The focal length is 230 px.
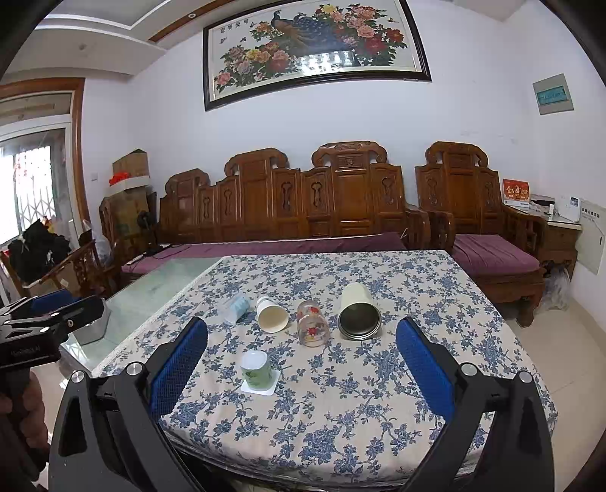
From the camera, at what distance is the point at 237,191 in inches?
67.78

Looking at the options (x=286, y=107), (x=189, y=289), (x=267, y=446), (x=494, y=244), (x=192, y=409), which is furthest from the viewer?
(x=286, y=107)

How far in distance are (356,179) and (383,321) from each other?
1209 mm

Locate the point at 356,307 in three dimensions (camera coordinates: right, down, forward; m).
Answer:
(0.115, 0.111, 0.476)

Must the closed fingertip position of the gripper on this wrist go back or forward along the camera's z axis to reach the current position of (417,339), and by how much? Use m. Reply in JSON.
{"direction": "back", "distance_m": 0.037}

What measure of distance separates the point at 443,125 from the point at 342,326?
5.305ft

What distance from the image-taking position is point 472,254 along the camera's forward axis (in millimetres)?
936

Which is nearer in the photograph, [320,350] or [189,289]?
[320,350]

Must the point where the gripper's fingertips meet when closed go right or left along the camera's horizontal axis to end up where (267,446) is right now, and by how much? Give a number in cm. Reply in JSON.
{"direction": "left", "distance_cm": 5.1}

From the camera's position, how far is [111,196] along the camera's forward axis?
160.4cm

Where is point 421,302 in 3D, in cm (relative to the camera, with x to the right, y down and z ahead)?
(31.2, 12.5, 54.4)

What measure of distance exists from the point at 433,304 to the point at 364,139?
1.31 metres

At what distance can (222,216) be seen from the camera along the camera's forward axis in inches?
70.26

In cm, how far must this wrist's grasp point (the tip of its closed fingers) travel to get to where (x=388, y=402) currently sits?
29.8

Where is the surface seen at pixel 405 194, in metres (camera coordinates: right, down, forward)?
(0.727, -0.428, 1.493)

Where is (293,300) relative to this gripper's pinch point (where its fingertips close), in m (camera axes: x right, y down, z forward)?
(-0.025, 0.090, 0.516)

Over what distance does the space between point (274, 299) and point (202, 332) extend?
56.1cm

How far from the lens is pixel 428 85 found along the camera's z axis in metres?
1.16

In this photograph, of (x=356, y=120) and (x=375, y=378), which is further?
(x=356, y=120)

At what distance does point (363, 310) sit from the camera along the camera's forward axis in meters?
0.48

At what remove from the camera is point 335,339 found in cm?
47.4

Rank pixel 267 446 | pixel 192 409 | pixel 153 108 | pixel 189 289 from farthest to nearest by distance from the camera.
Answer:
pixel 153 108, pixel 189 289, pixel 192 409, pixel 267 446

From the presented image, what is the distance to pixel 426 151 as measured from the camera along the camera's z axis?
1349 millimetres

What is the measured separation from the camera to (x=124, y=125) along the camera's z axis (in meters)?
1.82

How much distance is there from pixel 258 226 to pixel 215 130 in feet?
3.02

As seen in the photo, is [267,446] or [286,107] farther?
[286,107]

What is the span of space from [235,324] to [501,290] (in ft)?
3.91
